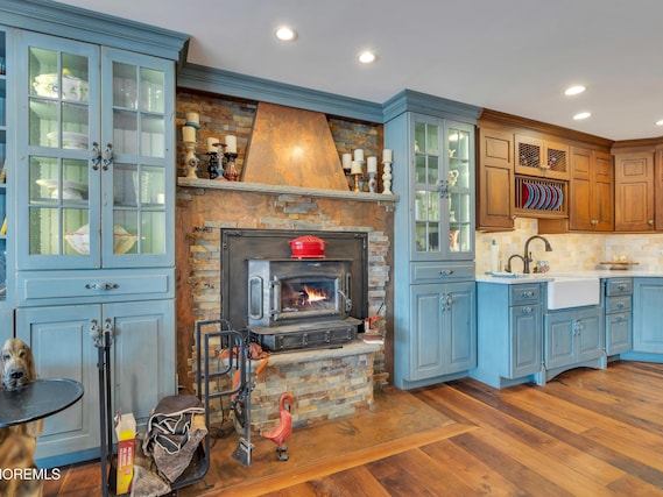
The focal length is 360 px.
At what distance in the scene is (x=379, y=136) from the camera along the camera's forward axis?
344 centimetres

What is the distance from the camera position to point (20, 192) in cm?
189

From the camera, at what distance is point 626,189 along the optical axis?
14.7ft

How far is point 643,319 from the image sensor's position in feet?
13.2

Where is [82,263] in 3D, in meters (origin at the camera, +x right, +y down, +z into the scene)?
(-1.43, 0.09, 2.00)

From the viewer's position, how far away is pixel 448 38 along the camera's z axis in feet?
7.48

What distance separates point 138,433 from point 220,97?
2383 mm

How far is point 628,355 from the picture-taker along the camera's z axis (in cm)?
415

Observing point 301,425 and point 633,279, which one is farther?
point 633,279

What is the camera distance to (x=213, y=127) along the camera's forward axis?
109 inches

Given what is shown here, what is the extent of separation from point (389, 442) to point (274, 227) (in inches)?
67.0

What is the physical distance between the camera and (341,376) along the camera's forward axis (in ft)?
8.83

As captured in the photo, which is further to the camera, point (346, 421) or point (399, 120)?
point (399, 120)

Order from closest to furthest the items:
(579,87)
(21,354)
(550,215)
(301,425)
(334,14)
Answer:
1. (21,354)
2. (334,14)
3. (301,425)
4. (579,87)
5. (550,215)

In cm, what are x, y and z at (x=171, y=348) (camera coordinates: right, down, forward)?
(-100, 63, 221)

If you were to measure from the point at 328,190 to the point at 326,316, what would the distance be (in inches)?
39.8

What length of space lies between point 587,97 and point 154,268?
3.71 meters

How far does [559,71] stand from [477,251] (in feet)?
5.78

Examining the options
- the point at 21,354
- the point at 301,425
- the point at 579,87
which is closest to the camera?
the point at 21,354

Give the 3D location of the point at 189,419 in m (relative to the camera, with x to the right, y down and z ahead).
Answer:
(-0.76, 0.91, 1.88)

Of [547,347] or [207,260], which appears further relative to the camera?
[547,347]

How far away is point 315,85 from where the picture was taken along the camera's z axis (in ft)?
9.43

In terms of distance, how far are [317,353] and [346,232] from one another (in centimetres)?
107
